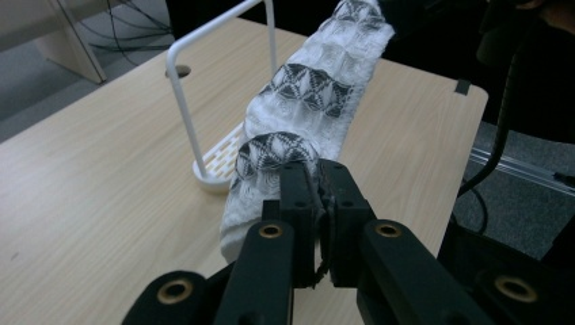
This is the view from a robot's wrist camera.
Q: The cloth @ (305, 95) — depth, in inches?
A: It's 4.5 in away.
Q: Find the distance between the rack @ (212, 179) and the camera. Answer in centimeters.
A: 36.1 cm from the camera.
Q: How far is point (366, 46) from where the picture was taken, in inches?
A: Close to 5.2 in.
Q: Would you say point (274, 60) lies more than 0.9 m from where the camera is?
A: No.
